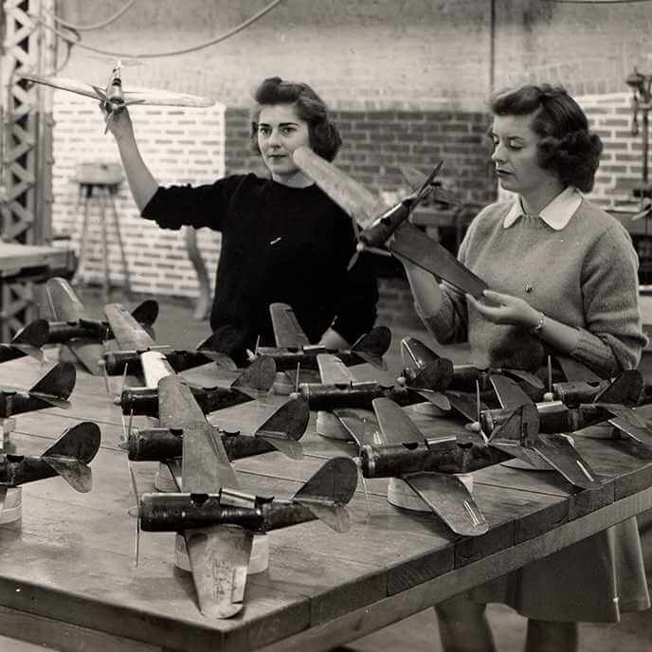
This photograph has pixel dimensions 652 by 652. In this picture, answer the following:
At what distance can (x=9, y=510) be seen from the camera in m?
2.56

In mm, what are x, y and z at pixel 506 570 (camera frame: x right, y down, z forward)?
(359, 486, 2648)

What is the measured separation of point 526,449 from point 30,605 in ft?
3.63

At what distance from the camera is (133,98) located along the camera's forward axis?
426cm

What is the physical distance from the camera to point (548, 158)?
3721 millimetres

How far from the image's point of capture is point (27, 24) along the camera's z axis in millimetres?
9016

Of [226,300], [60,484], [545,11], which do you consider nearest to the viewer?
[60,484]

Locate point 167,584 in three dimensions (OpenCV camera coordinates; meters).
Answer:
(-0.27, 0.43, 2.23)

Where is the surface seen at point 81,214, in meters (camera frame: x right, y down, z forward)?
(-2.19, -1.00, 11.94)

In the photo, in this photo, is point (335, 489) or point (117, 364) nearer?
point (335, 489)

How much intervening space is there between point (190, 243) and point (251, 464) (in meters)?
7.87

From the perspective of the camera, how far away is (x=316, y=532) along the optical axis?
254 centimetres

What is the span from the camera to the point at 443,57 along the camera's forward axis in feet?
32.6

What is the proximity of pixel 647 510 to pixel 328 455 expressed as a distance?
0.76 metres

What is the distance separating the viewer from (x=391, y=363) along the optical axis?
545 centimetres

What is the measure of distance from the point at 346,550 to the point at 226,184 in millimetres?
2376

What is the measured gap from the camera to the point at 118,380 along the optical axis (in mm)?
3809

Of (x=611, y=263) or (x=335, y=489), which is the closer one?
(x=335, y=489)

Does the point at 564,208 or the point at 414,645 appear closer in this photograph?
the point at 414,645

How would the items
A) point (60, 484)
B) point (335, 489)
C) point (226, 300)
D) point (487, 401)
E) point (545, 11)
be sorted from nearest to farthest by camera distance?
point (335, 489) → point (60, 484) → point (487, 401) → point (226, 300) → point (545, 11)

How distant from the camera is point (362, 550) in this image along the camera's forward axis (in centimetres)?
244

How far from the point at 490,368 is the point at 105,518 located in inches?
52.0

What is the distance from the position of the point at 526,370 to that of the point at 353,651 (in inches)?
54.1
